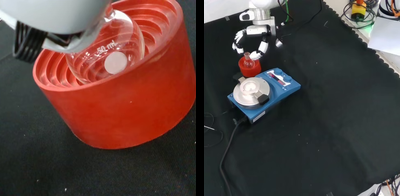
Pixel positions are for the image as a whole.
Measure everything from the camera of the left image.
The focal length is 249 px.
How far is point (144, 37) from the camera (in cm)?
16.2
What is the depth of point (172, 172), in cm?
12.3
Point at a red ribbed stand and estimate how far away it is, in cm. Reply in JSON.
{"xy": [134, 102], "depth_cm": 12.4}
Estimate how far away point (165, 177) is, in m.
0.123
